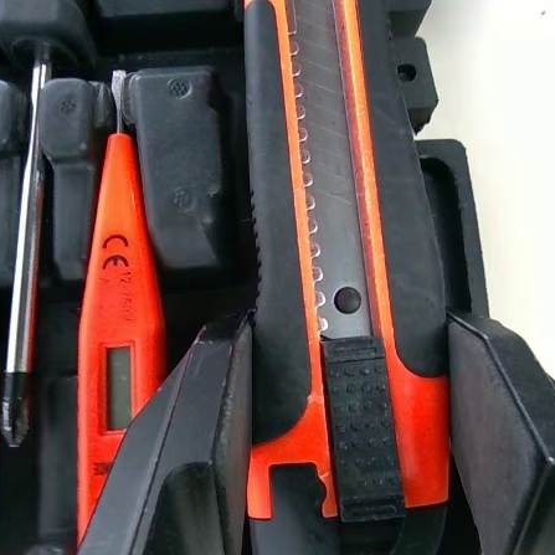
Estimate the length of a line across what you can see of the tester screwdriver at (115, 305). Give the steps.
True span ~ 1.6 cm
Edges: (84, 305), (161, 306)
Apparent span = sqrt((161 - 84)**2 + (306 - 305)**2) = 77 px
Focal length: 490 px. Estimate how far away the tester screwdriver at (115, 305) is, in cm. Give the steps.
Distance from the camera = focal length * true span / apparent span = 490 * 1.6 / 77 = 10.2 cm
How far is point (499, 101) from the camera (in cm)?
14.5
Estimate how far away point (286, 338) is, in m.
0.10
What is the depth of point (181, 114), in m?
0.11
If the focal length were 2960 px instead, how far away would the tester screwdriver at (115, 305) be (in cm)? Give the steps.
Distance from the camera = focal length * true span / apparent span = 2960 * 1.6 / 77 = 61.5 cm
